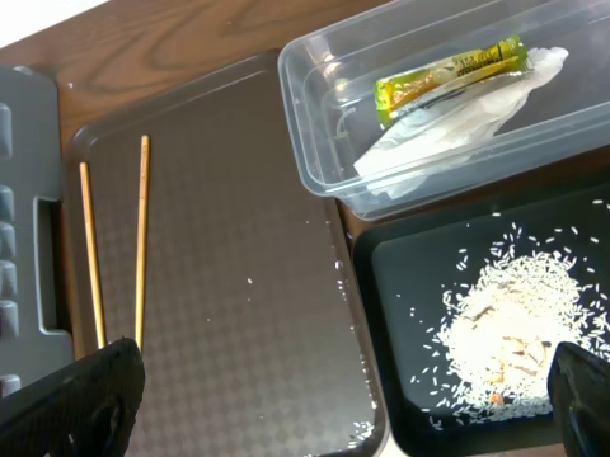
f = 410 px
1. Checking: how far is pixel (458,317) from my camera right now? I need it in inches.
In camera coordinates, pixel (458,317) has a depth of 13.5 inches.
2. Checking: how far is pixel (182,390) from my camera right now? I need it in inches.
In camera coordinates, pixel (182,390) has a depth of 16.4 inches.
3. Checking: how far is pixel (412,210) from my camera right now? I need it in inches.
In camera coordinates, pixel (412,210) has a depth of 14.5 inches.
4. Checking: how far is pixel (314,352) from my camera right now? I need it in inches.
In camera coordinates, pixel (314,352) has a depth of 14.9 inches.
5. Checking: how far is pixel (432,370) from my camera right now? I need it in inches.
In camera coordinates, pixel (432,370) has a depth of 13.5 inches.
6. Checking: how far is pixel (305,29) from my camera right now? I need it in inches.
In camera coordinates, pixel (305,29) has a depth of 17.1 inches.
